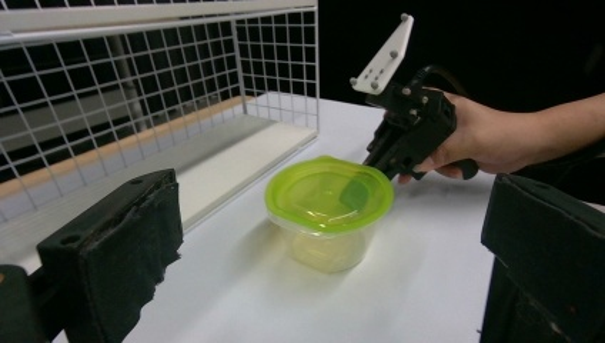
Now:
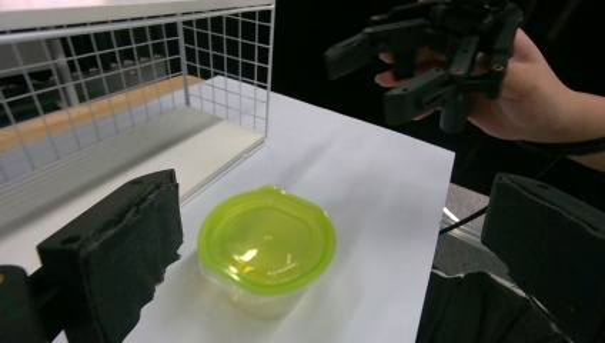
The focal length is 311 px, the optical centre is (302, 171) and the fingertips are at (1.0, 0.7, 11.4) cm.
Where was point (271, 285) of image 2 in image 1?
[335, 225]
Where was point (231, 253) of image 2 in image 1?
[296, 206]
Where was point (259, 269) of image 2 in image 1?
[321, 216]
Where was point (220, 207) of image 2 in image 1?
[282, 174]
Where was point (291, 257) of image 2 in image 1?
[351, 206]
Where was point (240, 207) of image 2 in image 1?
[301, 173]
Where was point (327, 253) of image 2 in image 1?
[386, 200]
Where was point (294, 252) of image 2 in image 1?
[353, 202]
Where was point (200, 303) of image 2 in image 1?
[266, 264]
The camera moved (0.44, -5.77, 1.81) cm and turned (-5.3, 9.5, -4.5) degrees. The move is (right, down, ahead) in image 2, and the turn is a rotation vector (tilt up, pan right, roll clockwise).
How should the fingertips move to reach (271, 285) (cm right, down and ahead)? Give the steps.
Match in image 1: (335, 225)
Lens distortion: small
With the camera's turn undone = (335, 225) rotated by (5.3, -9.5, 4.5) degrees = (280, 196)
Shift in y = 196 - 285 = -89 px
Pixels from centre = 196 - 171 = 25 px
Depth = (focal length * move down - pixels from centre * move ahead) / shift = (311 * (-5.77) - 25 * 1.81) / (-89) = (-1794.47 - 45.25) / (-89) = -1839.72 / (-89) = 20.7 cm
Right of the camera = (x - centre x) * depth / focal length = (271 - 302) * 20.7 / 311 = -2.1 cm
Down from the camera = (y - centre y) * depth / focal length = (285 - 171) * 20.7 / 311 = 7.6 cm
Offset = (right, down, depth) - fingertips = (-2.1, 7.6, 20.7) - (1.0, 0.7, 11.4) = (-3.1, 6.9, 9.3) cm
Between the fingers? no
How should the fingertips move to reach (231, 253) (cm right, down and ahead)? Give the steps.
Match in image 1: (296, 206)
Lens distortion: small
With the camera's turn undone = (296, 206) rotated by (5.3, -9.5, 4.5) degrees = (242, 175)
Shift in y = 175 - 253 = -78 px
Pixels from centre = 175 - 171 = 4 px
Depth = (focal length * move down - pixels from centre * move ahead) / shift = (311 * (-5.77) - 4 * 1.81) / (-78) = (-1794.47 - 7.24) / (-78) = -1801.71 / (-78) = 23.1 cm
Right of the camera = (x - centre x) * depth / focal length = (231 - 302) * 23.1 / 311 = -5.3 cm
Down from the camera = (y - centre y) * depth / focal length = (253 - 171) * 23.1 / 311 = 6.1 cm
Offset = (right, down, depth) - fingertips = (-5.3, 6.1, 23.1) - (1.0, 0.7, 11.4) = (-6.3, 5.4, 11.7) cm
Between the fingers? no
